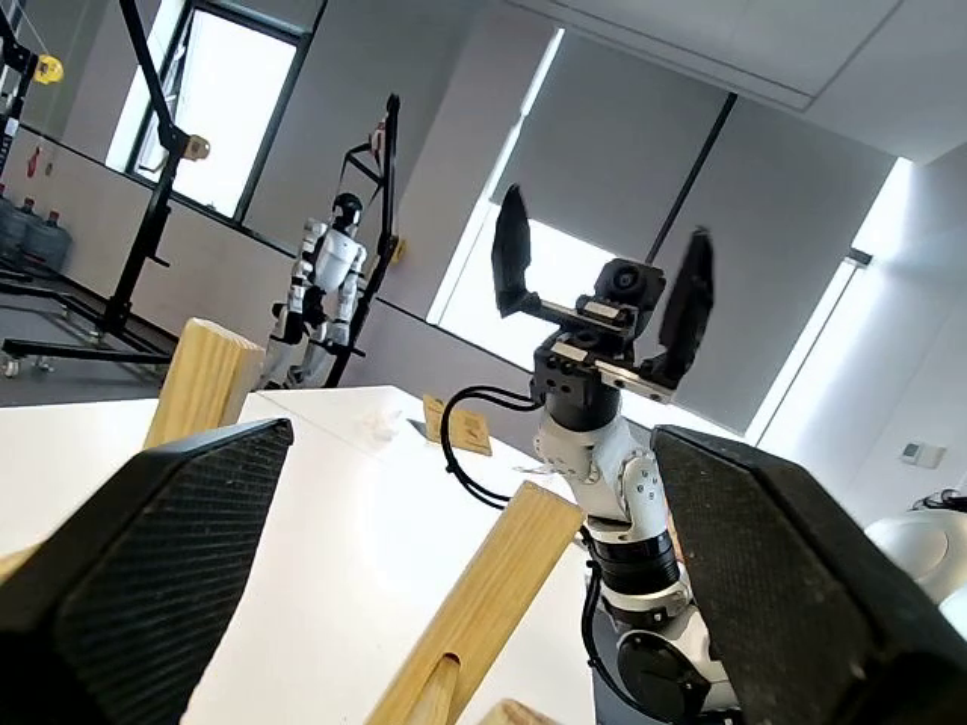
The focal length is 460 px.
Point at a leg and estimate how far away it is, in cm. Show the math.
Position in the image: (476, 604)
Endpoints: (446, 599), (508, 639)
Size in the image = √((508 - 446)² + (639 - 599)²) = 74 px
Real size ≈ 2.5 cm
Distance = focal length × real size / size in the image = 460 × 2.5 / 74 = 15.5 cm
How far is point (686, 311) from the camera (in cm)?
20.4
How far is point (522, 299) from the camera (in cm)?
26.9
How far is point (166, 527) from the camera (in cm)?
6.1
